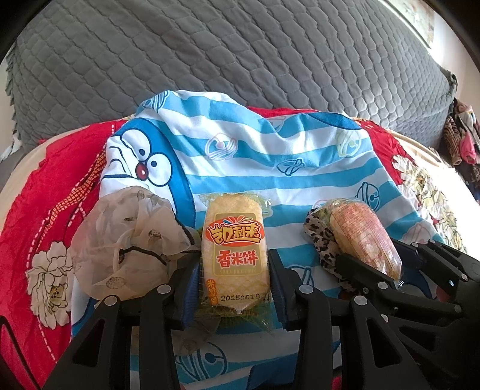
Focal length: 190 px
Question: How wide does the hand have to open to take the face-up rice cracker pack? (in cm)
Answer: The real-world width of the face-up rice cracker pack is close to 3.8 cm.

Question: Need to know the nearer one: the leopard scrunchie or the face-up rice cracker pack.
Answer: Of the leopard scrunchie and the face-up rice cracker pack, nearest the camera position is the face-up rice cracker pack.

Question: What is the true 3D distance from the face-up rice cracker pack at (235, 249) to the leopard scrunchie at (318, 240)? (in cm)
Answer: The 3D distance between the face-up rice cracker pack and the leopard scrunchie comes to 7.6 cm.

